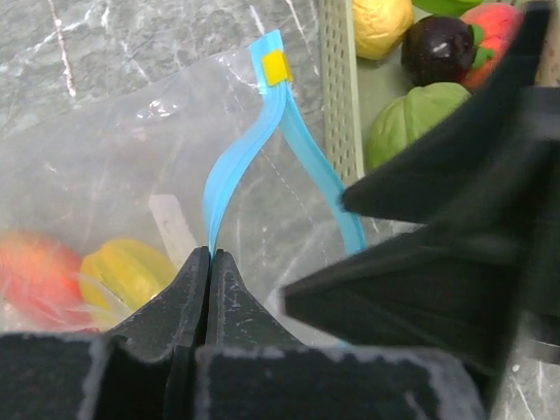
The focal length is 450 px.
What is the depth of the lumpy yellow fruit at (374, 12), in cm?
39.8
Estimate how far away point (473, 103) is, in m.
0.18
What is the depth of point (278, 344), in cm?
7.4
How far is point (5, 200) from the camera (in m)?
0.35
